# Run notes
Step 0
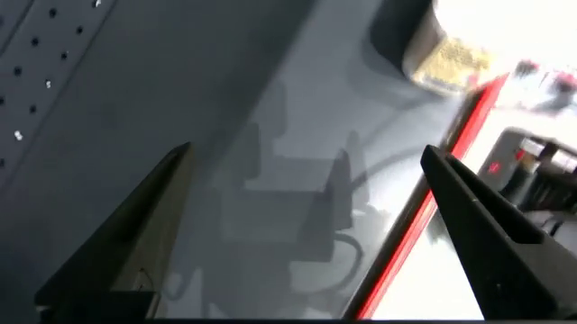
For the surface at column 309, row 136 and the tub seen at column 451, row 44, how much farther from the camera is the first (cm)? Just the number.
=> 7.4
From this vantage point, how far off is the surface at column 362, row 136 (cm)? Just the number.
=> 21.2
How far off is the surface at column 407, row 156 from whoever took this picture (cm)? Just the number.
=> 20.6
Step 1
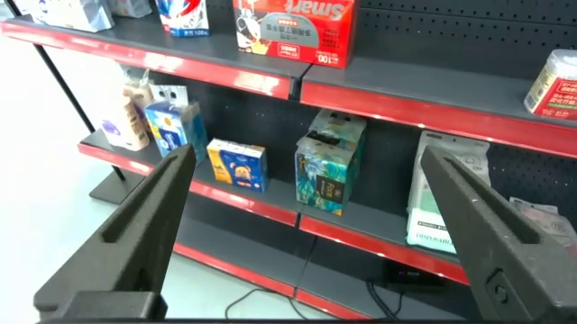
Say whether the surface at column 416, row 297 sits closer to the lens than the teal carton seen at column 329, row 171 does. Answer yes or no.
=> No
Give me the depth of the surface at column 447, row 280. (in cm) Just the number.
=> 100.6
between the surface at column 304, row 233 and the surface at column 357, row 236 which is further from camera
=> surface at column 304, row 233
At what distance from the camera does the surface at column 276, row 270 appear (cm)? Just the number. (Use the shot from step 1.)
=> 104.8
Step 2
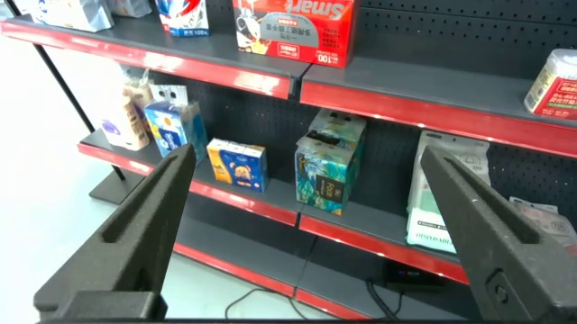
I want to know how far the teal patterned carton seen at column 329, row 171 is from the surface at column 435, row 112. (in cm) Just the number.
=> 28.4
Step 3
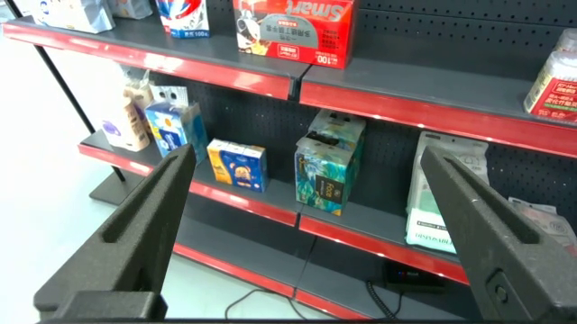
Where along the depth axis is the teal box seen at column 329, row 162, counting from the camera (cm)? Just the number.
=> 68.2
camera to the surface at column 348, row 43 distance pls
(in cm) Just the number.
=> 54.5
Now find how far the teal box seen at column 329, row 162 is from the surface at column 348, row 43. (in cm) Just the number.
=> 25.9
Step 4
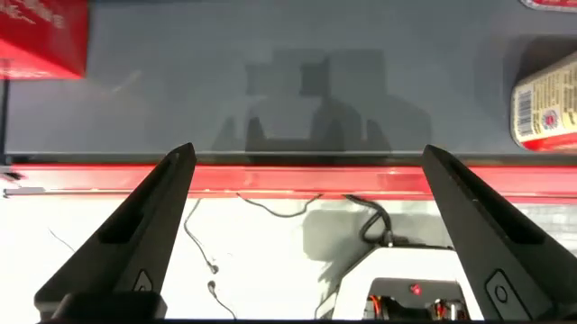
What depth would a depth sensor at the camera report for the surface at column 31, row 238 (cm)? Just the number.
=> 110.4
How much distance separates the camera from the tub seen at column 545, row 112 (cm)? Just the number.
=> 17.0
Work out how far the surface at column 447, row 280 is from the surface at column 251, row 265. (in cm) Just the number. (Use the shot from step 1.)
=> 68.0
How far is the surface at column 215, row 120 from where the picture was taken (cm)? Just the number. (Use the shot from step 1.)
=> 106.9
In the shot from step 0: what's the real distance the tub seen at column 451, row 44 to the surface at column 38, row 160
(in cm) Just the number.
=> 31.5
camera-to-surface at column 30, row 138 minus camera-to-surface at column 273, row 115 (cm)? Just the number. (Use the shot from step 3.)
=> 59.1
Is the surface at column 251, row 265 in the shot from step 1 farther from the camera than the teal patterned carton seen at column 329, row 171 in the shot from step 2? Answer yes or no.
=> Yes
